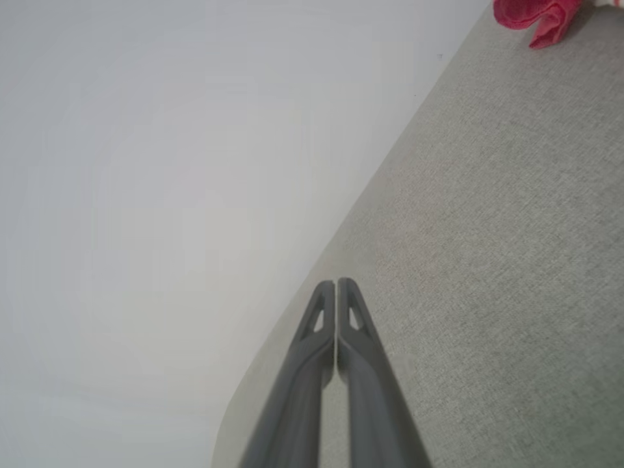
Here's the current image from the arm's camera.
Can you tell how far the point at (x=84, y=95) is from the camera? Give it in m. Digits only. 0.404
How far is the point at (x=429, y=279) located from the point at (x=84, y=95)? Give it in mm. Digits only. 457
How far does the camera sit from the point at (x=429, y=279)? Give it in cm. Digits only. 21.6
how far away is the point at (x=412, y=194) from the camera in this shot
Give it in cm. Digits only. 28.0
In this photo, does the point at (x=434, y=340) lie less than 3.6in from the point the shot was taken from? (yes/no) No
